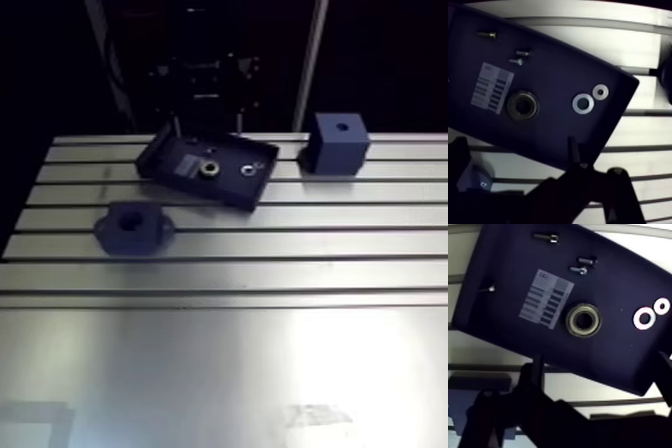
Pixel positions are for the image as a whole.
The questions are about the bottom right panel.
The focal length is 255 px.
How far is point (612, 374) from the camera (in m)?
0.271
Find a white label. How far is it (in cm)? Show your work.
Position in the image: (544, 299)
Edge pixels: (536, 323), (556, 275)
Apparent span = sqrt((556 - 536)^2 + (323 - 275)^2) = 52 px
Real span: about 5.0 cm
Distance from the camera = focal length * real span / apparent span = 255 * 5.0 / 52 = 24.5 cm
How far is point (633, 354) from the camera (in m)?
0.263
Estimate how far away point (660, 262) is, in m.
0.230
